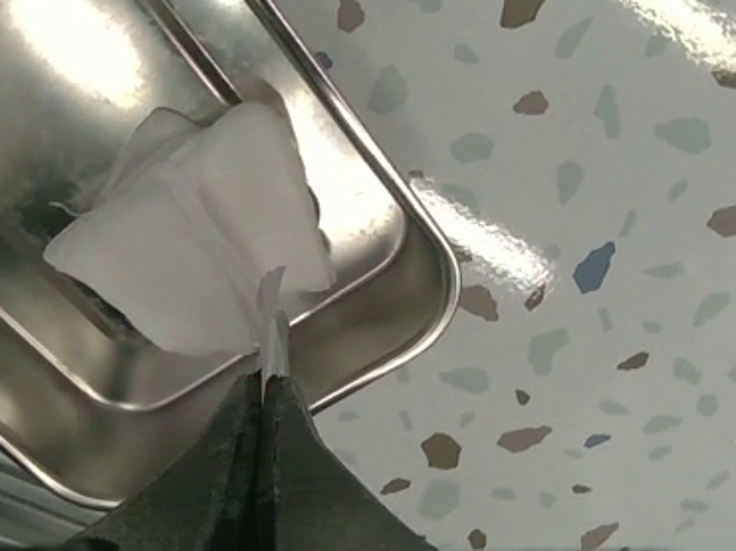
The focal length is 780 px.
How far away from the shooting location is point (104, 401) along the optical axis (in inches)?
11.47

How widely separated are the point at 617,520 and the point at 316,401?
0.594ft

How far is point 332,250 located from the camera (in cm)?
27.2

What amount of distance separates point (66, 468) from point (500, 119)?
0.620 feet

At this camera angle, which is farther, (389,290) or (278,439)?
(389,290)

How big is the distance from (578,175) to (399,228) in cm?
6.3

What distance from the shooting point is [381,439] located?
0.319 metres

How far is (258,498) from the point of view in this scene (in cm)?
8.9

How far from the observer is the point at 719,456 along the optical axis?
0.344 meters

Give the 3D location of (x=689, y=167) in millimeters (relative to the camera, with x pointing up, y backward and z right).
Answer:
(37, -272, 110)

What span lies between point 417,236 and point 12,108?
0.447 ft

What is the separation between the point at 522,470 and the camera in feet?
1.104

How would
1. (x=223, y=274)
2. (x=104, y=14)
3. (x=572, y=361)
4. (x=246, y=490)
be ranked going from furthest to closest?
(x=572, y=361), (x=223, y=274), (x=104, y=14), (x=246, y=490)

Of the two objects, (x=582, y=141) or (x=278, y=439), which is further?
(x=582, y=141)

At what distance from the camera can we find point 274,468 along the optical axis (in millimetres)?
98

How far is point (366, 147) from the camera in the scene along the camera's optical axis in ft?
0.681

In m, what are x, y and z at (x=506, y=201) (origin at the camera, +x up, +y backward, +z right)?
(0.026, -0.271, 0.047)

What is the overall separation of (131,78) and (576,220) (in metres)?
0.158

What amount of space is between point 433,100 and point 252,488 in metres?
0.181

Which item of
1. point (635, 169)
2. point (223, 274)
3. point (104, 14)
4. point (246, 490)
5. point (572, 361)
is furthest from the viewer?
point (572, 361)

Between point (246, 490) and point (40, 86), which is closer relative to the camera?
point (246, 490)

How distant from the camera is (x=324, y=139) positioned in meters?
0.251

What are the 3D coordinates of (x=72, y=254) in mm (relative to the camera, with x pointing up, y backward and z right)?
(7, -238, -93)
